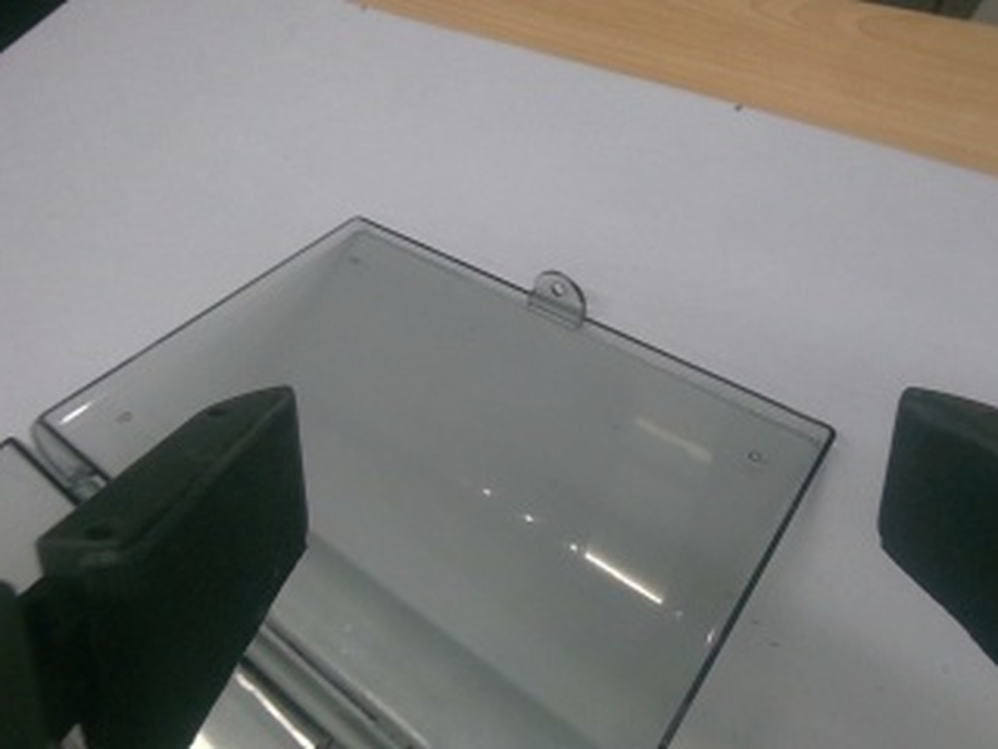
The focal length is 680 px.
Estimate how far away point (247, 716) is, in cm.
17.7
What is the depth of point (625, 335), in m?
0.21
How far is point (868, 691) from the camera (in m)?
0.15
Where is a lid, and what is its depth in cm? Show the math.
Location: (556, 482)
Opposite edges: (286, 702), (519, 289)
Size in pixels = sqrt((519 - 286)**2 + (702 - 289)**2) = 474 px
Physical size ~ 13.9 cm
Distance = focal length * physical size / size in pixels = 680 * 13.9 / 474 = 19.9 cm
